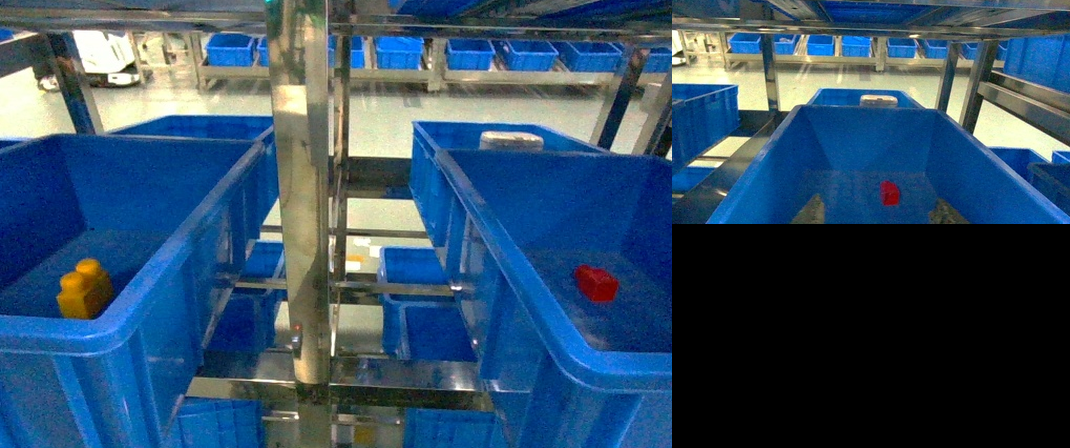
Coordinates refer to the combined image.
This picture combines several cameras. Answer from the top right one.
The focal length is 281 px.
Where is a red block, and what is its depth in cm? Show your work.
Pixel: (888, 192)
Opposite edges: (889, 180), (889, 206)
Span in the image = 206 - 180 = 26 px
Physical span ≈ 5.7 cm
Distance from the camera = focal length × physical span / span in the image = 281 × 5.7 / 26 = 61.6 cm
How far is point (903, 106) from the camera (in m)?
0.98
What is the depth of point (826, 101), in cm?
110.7
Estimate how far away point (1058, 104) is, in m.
0.69
